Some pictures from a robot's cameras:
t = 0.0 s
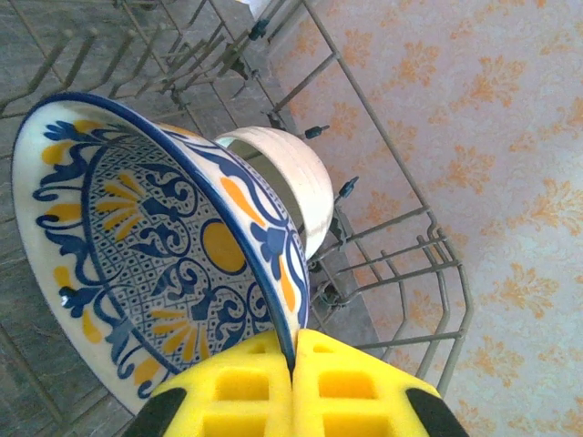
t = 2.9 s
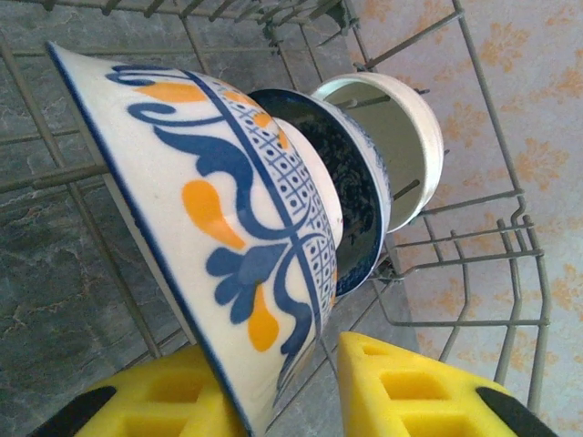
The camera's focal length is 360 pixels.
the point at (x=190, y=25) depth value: 26cm.
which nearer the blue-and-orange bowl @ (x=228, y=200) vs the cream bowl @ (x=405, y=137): The blue-and-orange bowl.
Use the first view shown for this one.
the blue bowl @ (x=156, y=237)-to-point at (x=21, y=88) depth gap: 13cm.
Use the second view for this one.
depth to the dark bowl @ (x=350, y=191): 16cm.
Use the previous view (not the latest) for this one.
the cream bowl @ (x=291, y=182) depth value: 23cm.
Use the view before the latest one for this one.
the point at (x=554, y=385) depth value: 37cm.
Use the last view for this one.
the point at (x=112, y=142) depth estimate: 5cm.
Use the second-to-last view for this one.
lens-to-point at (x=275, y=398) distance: 6cm.
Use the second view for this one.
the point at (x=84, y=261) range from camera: 19cm.
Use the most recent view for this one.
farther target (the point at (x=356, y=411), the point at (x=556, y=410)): The point at (x=556, y=410).
